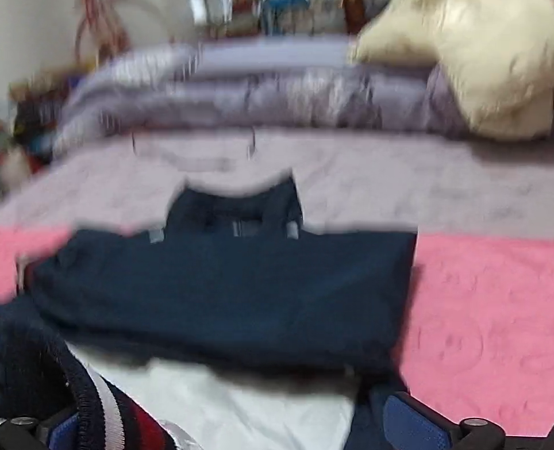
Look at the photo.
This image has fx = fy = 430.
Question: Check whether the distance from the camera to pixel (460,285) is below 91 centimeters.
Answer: Yes.

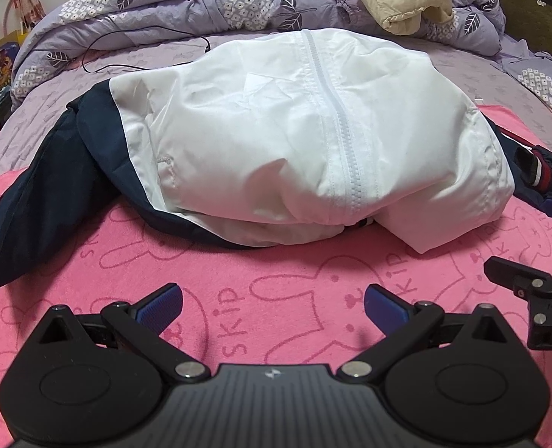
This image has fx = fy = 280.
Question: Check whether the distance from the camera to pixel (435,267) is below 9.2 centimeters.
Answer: No.

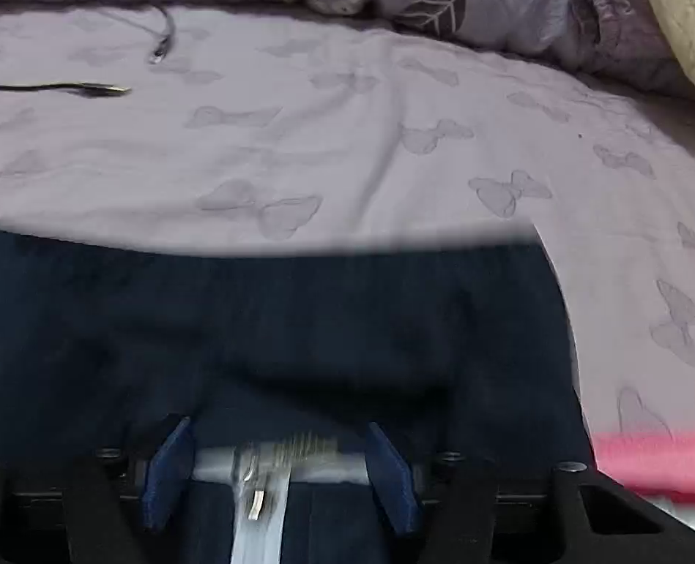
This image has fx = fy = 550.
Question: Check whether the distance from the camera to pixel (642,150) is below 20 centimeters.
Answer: No.

